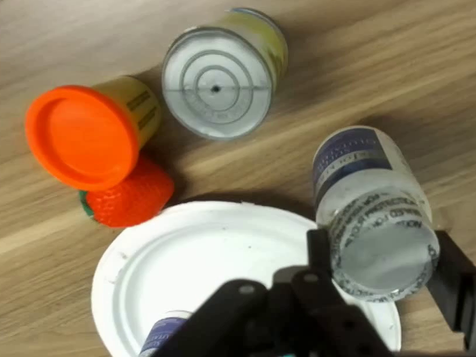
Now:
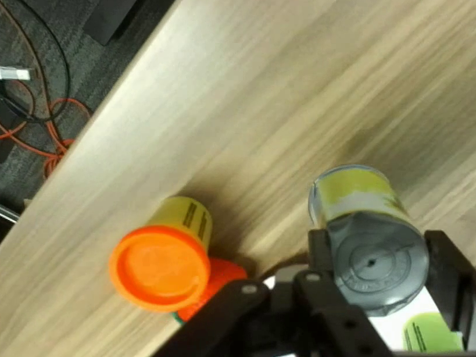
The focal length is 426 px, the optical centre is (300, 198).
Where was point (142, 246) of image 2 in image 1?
[73, 106]
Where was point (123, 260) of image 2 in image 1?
[46, 113]
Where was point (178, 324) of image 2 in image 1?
[85, 213]
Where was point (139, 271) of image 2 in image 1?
[60, 133]
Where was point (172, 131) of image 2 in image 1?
[155, 5]
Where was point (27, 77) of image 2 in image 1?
out of view
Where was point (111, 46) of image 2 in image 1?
out of view
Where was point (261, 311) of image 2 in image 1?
on the gripper
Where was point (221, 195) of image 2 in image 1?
hidden
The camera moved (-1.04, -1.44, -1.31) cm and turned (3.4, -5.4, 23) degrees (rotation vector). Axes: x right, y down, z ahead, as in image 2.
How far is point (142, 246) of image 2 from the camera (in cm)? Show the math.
Match in image 1: (73, 106)
Lens distortion: small
Corrected for the turn = (73, 106) rotated by (-3.4, 5.4, -23) degrees = (110, 218)
Disparity in x = 110 - 142 = -32 px
Pixels from centre = 110 - 300 = -190 px
Depth = (focal length * move right - pixels from centre * move ahead) / disparity = (426 * (-1.04) - (-190) * (-1.31)) / (-32) = (-443.04 - 248.9) / (-32) = -691.94 / (-32) = 21.6 cm
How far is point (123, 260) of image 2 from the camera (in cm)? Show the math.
Match in image 1: (46, 113)
Lens distortion: small
Corrected for the turn = (46, 113) rotated by (-3.4, 5.4, -23) degrees = (90, 234)
Disparity in x = 90 - 123 = -33 px
Pixels from centre = 90 - 300 = -210 px
Depth = (focal length * move right - pixels from centre * move ahead) / disparity = (426 * (-1.04) - (-210) * (-1.31)) / (-33) = (-443.04 - 275.1) / (-33) = -718.14 / (-33) = 21.8 cm
